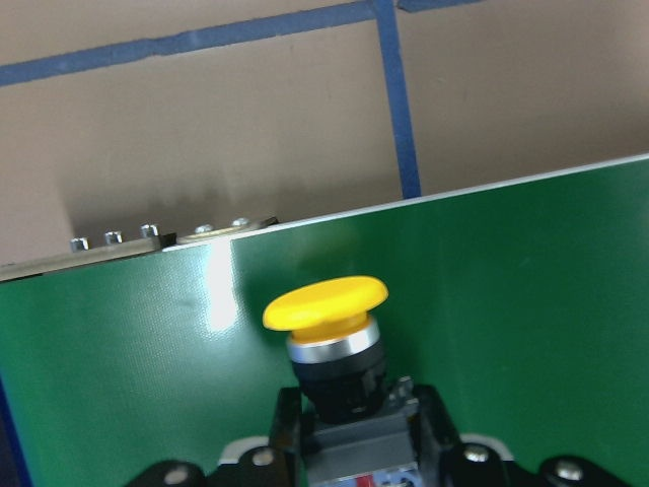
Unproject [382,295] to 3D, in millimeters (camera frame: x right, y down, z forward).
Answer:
(18, 16, 153)

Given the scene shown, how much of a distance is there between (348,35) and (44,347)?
201mm

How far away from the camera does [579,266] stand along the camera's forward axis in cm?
18.7

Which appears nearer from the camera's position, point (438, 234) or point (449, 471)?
point (449, 471)

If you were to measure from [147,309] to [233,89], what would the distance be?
0.123 metres

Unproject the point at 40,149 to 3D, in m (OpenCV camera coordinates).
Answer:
(-0.150, -0.050, 0.246)

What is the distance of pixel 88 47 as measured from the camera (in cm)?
24.0

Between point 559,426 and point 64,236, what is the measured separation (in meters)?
0.255

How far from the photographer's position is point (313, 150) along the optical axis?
0.248 m

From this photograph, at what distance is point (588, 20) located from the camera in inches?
9.52

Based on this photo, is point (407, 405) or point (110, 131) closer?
point (407, 405)

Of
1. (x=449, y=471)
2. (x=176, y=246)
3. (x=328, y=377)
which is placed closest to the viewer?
(x=449, y=471)

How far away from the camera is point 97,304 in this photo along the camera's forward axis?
7.29 inches

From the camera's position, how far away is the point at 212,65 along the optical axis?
9.53 inches

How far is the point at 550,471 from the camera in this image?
105 millimetres

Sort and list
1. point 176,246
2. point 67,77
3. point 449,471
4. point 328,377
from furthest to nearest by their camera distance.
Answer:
point 67,77, point 176,246, point 328,377, point 449,471

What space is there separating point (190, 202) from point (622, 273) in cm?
20.3

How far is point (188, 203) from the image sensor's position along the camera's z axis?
0.820ft

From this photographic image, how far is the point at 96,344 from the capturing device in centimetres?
18.7

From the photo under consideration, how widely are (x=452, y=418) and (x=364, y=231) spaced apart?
0.279 ft

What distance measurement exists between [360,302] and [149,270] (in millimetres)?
89

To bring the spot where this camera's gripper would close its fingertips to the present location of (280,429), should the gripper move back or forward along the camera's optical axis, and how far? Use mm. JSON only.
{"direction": "back", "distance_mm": 32}

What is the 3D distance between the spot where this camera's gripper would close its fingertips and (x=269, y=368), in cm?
4.7

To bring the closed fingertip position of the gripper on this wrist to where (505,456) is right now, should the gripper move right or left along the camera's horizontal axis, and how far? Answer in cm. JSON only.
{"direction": "right", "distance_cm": 4.9}

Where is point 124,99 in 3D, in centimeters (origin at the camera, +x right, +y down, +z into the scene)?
(-10.5, -7.5, 24.3)

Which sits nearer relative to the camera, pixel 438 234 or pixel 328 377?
pixel 328 377

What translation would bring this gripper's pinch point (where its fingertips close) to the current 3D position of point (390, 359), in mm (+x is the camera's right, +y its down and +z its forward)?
(13, -11, 30)
